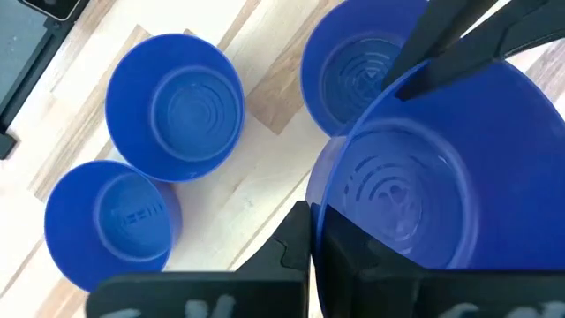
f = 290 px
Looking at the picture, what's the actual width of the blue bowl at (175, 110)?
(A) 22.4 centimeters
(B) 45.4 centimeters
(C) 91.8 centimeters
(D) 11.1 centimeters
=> (D) 11.1 centimeters
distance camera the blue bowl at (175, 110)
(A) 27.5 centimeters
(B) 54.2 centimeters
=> (A) 27.5 centimeters
